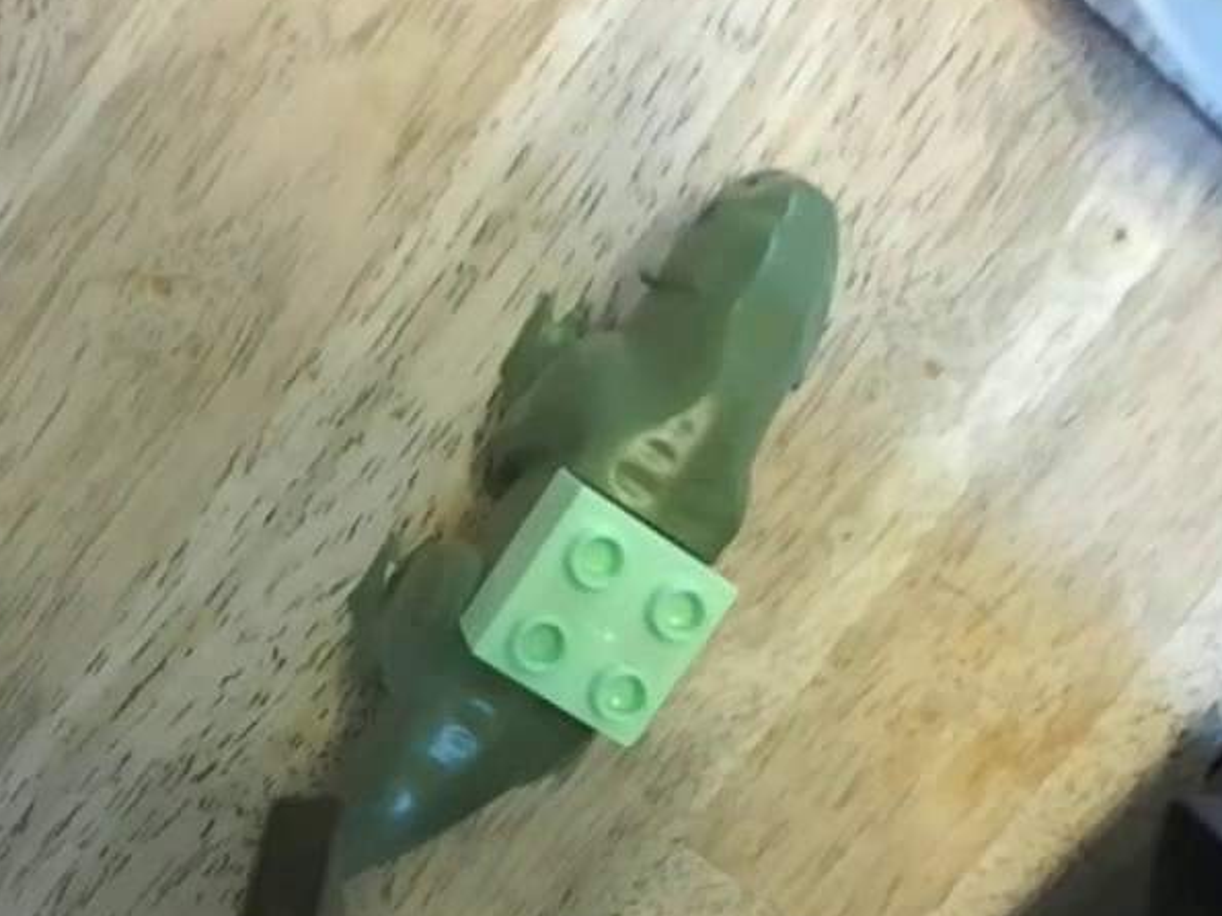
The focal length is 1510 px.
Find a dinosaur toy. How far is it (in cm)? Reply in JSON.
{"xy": [676, 385], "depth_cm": 25.0}
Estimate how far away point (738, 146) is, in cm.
29.0
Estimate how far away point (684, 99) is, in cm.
28.6
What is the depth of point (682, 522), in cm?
25.1
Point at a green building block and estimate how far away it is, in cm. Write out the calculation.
Location: (600, 608)
Opposite edges: (501, 552), (685, 672)
Apparent span = √((685 − 501)² + (672 − 552)²) = 220 px
Real span ≈ 3.6 cm
Distance = focal length × real span / apparent span = 1510 × 3.6 / 220 = 24.7 cm
